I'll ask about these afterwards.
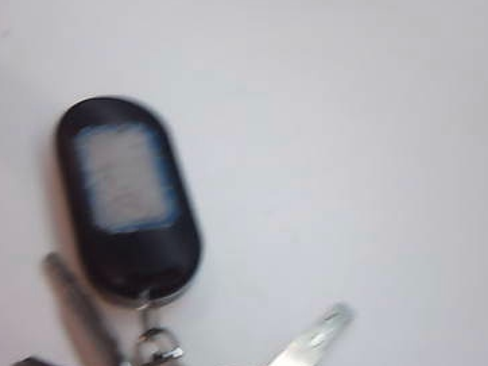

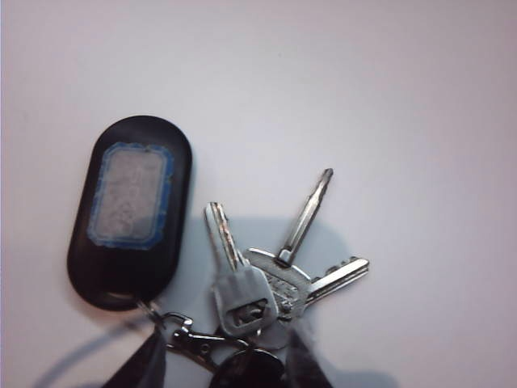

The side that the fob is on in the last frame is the left.
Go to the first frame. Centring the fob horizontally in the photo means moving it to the right.
